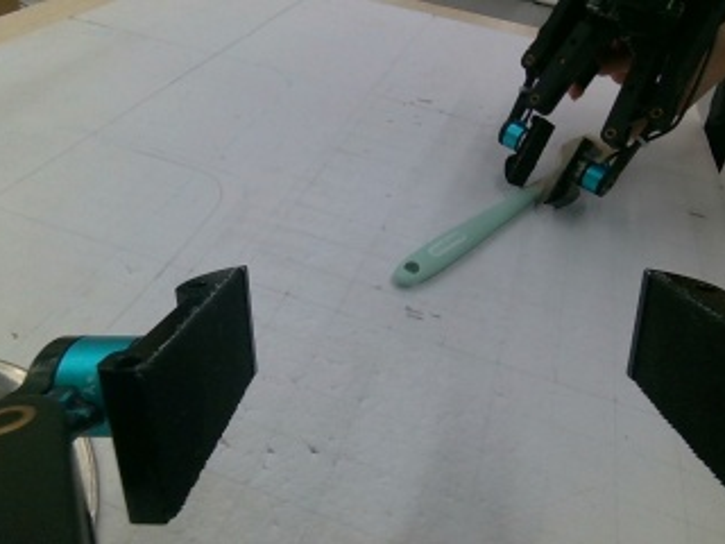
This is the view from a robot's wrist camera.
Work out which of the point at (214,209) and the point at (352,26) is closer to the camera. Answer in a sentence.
The point at (214,209) is nearer.

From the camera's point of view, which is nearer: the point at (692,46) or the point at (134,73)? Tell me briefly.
The point at (692,46), by the look of it.

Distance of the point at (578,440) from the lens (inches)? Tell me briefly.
7.1 inches, roughly.

